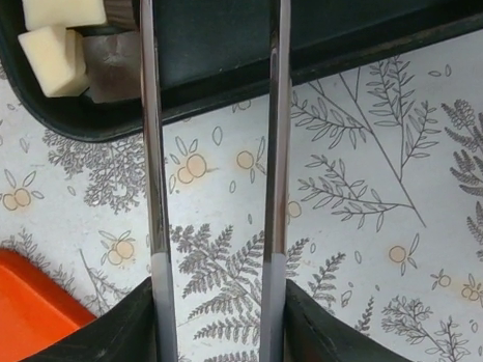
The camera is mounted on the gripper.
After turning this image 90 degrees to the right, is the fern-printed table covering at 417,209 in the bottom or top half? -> bottom
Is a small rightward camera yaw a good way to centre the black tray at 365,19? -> yes
